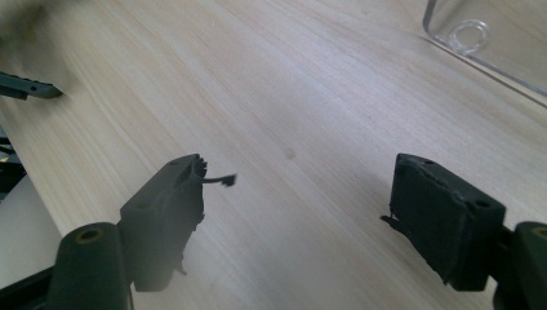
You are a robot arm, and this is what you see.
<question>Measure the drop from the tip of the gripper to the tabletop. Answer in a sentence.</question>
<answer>I'd estimate 1.3 inches.</answer>
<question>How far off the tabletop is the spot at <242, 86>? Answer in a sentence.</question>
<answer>Its height is 0.0 inches.</answer>
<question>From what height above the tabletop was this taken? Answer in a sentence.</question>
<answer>It's 5.6 inches up.</answer>
